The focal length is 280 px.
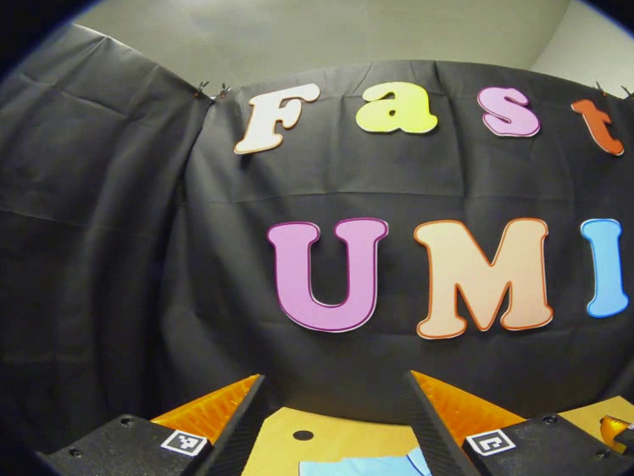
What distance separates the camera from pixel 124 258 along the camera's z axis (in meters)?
0.639

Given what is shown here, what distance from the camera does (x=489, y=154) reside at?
561mm

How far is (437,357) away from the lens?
0.507 m

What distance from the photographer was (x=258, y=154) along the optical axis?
782 millimetres

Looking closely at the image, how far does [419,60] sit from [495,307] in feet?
2.978

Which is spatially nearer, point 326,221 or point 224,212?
point 326,221

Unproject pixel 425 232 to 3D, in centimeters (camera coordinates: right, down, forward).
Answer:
(23.5, -1.6, 55.8)

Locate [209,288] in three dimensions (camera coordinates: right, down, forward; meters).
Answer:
(-0.316, 0.160, 0.735)

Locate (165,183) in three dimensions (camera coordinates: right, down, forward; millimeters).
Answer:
(-505, -213, 787)

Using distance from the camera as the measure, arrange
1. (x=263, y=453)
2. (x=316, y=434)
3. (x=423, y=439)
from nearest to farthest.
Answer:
(x=423, y=439) < (x=263, y=453) < (x=316, y=434)

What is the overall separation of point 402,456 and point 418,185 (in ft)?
2.331

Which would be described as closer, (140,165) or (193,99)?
(140,165)

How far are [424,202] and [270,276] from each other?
1.391ft

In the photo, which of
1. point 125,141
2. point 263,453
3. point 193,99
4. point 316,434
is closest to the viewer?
point 263,453

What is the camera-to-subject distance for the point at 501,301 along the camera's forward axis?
0.464m

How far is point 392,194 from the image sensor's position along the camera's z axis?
1.991ft

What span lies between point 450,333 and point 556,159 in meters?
0.599

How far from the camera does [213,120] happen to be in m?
0.929

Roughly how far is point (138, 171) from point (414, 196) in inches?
31.26

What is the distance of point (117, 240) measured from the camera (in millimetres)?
620

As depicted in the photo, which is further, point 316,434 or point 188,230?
point 188,230

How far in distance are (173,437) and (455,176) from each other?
68.5 centimetres

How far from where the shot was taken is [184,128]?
0.862 meters
